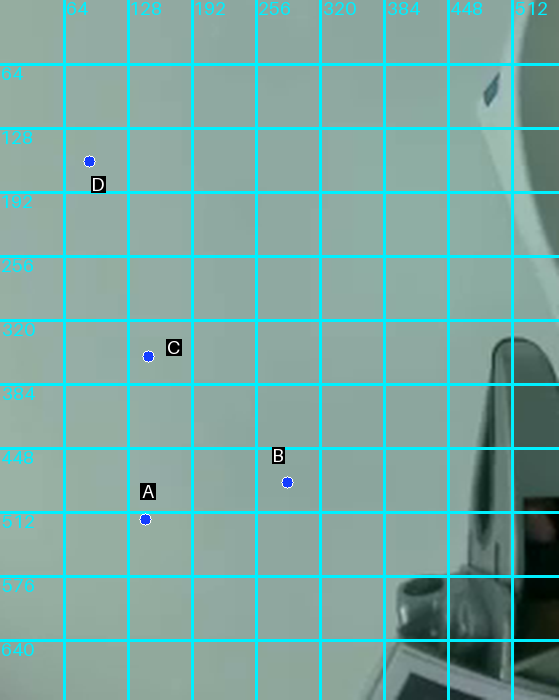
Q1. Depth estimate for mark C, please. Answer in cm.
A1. 72.8 cm

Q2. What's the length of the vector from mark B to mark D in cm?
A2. 64.0 cm

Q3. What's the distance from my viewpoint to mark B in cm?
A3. 74.4 cm

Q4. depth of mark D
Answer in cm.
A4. 68.1 cm

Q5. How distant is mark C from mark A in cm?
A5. 30.0 cm

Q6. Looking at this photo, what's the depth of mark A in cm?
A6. 78.9 cm

